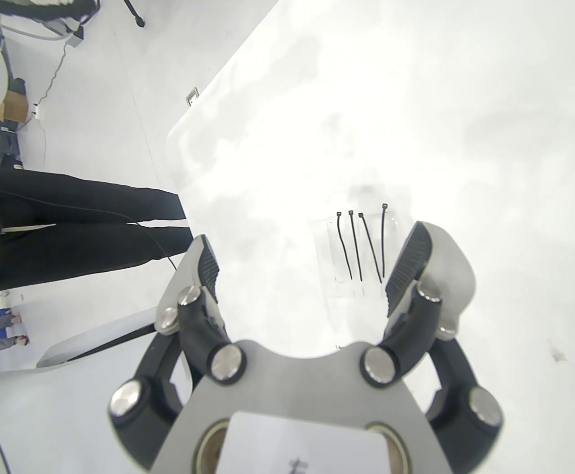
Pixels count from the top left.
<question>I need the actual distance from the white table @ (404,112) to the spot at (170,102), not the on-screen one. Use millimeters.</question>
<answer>The distance is about 1850 millimetres.</answer>
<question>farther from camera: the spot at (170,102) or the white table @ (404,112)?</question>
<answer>That's the spot at (170,102).</answer>
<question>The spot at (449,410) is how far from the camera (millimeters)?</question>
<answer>I'd estimate 62 millimetres.</answer>
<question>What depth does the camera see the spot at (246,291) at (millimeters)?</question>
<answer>I'd say 338 millimetres.</answer>
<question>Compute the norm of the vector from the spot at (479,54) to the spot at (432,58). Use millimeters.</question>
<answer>It's about 40 millimetres.</answer>
